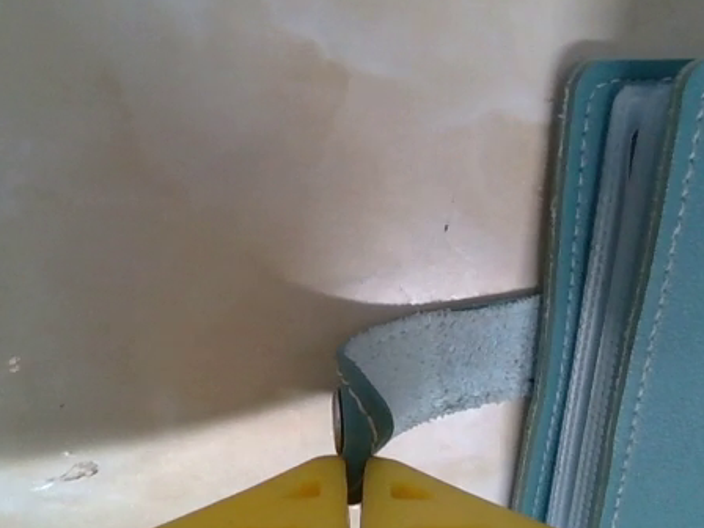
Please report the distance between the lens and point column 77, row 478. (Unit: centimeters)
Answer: It's 10.2 cm away.
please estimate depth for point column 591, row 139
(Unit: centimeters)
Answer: Depth: 10.0 cm.
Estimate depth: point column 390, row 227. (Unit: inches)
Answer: Somewhere near 4.0 in.
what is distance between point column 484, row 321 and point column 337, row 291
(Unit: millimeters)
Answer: I'd say 28 mm.
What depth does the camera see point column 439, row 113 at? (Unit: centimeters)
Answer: I'd say 9.6 cm.
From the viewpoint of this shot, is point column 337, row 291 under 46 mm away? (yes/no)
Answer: no
